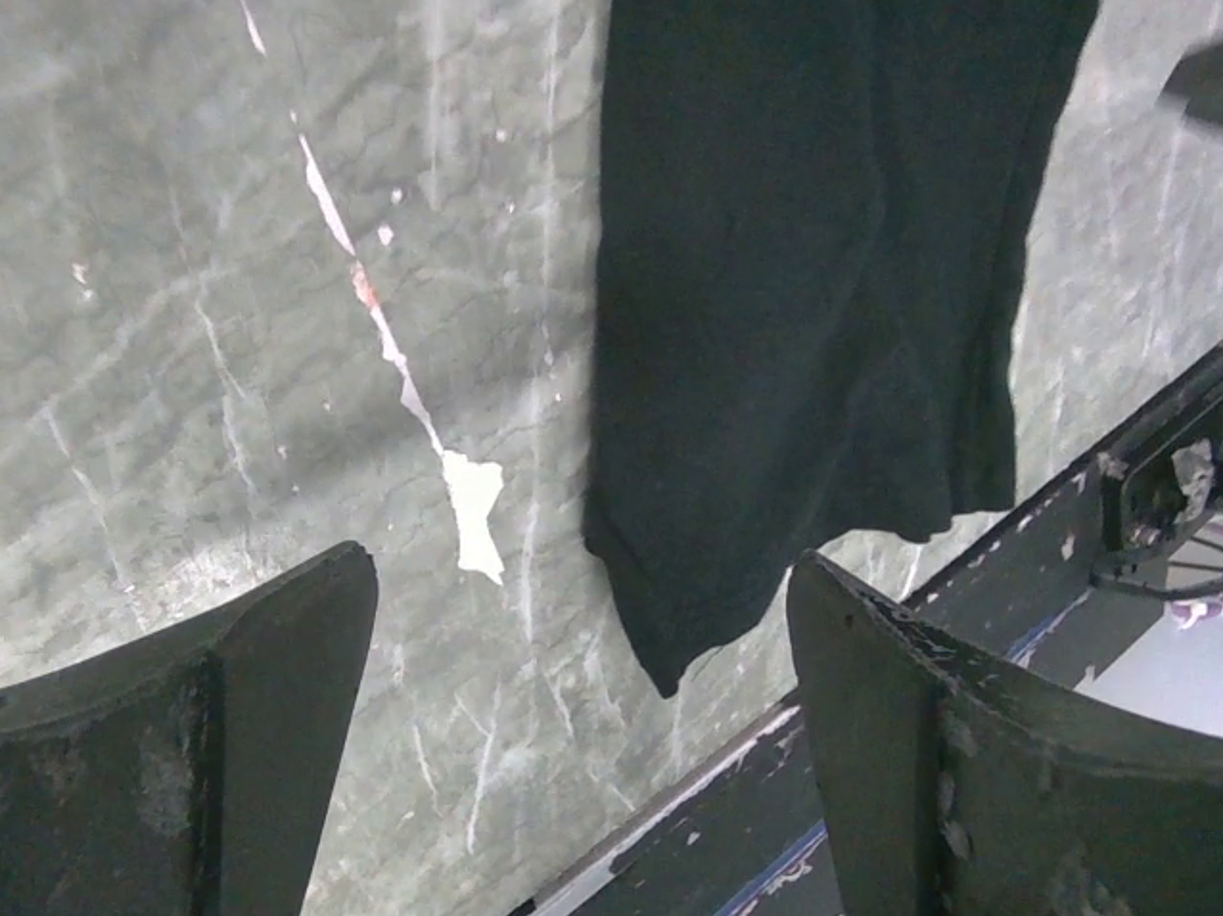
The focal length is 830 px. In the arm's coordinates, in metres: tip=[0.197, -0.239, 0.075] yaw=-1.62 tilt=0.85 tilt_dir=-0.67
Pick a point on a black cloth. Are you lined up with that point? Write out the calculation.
Black cloth: pixel (830, 123)
Where the gripper would land if it went straight down: (438, 482)
Offset right in the picture ≈ 0.120 m
Offset up in the picture ≈ 0.094 m
Picture right, in the arm's axes = (cos(yaw), sin(yaw)) = (cos(-1.62), sin(-1.62)) = (-0.049, -0.999)
Picture up, in the arm's axes = (-sin(yaw), cos(yaw)) = (0.999, -0.049)
Move = offset right * picture right + offset up * picture up = 0.120 * (-0.049, -0.999) + 0.094 * (0.999, -0.049) = (0.088, -0.124) m
Target = tip + move = (0.197, -0.239) + (0.088, -0.124) = (0.285, -0.363) m
Length of the move = sqrt(0.088^2 + (-0.124)^2) = 0.152 m
Lined up (within 0.02 m)? 0.152 >= 0.02, so no
